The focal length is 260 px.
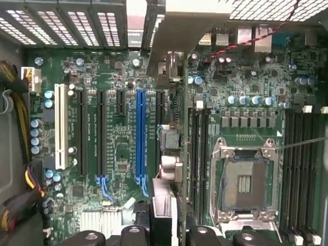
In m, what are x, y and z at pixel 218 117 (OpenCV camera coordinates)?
(0.059, -0.006, 0.283)

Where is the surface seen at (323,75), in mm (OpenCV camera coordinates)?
(175, -52, 293)

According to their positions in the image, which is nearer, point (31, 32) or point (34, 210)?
point (31, 32)

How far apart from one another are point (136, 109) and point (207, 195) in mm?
122

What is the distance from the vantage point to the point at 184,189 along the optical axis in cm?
12.1

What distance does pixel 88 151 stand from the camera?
0.27 meters

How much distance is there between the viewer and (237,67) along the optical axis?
284mm

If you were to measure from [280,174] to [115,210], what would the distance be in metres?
0.19

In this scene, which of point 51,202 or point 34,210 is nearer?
point 34,210

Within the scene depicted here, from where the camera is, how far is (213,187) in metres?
0.28

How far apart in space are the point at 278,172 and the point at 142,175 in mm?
153

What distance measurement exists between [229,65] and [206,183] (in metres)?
0.13

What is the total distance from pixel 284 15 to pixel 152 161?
18.4 centimetres

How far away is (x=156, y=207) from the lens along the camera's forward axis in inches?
4.75

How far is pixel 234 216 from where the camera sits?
28.2 cm

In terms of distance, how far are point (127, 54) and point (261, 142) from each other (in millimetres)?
174

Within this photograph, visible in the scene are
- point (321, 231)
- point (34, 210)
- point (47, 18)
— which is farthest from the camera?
point (321, 231)

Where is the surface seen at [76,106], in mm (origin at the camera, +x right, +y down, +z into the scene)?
(-91, -17, 264)

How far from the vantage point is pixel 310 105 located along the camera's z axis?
0.947 ft

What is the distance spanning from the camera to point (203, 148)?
0.28 m

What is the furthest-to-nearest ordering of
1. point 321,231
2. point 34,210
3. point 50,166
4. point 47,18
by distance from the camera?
point 321,231 → point 50,166 → point 34,210 → point 47,18

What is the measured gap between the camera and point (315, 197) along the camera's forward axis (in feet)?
0.98

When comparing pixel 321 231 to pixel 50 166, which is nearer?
pixel 50 166
